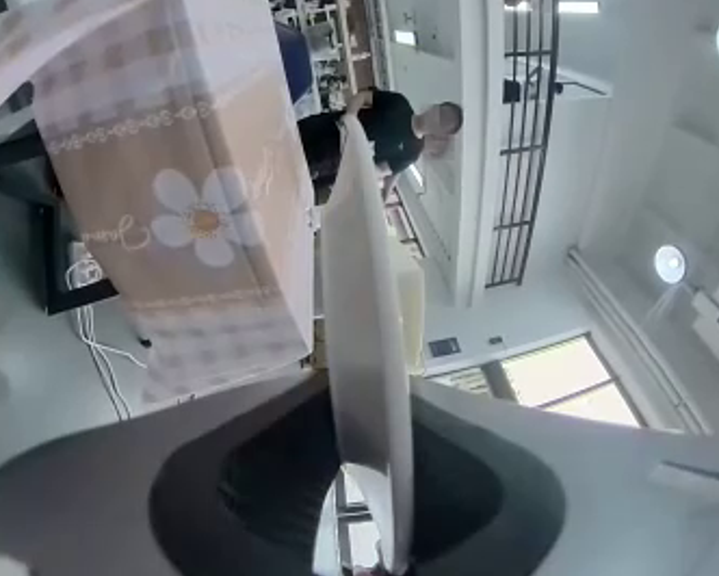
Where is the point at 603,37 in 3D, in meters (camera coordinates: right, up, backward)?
(3.502, 3.293, -3.088)

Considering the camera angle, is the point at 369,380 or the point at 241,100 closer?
the point at 369,380

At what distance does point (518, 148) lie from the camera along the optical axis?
3679mm

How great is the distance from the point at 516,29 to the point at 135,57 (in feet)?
13.23

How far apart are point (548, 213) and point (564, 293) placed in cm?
161.9

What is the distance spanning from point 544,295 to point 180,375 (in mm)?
5883

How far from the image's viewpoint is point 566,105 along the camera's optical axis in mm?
3297

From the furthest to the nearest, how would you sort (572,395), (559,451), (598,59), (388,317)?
(572,395) > (598,59) > (388,317) > (559,451)

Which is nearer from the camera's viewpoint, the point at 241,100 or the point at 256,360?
the point at 241,100

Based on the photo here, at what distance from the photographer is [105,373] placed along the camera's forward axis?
2.952 feet

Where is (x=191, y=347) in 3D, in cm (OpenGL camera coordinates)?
(-33.5, -13.0, -63.1)

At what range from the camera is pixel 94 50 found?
24.7cm

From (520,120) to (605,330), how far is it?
3.75 m

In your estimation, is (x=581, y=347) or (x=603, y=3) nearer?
(x=603, y=3)

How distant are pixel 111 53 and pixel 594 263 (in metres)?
6.56

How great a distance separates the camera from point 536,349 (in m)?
4.99

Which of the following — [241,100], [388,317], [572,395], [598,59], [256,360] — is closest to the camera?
[388,317]

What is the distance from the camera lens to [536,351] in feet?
16.50

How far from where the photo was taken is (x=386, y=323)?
85 millimetres

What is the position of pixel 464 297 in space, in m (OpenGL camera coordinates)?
(1.705, -0.190, -5.278)

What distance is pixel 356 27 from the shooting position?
2821 mm

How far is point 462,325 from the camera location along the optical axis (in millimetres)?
5252

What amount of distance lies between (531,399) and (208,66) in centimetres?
553.7
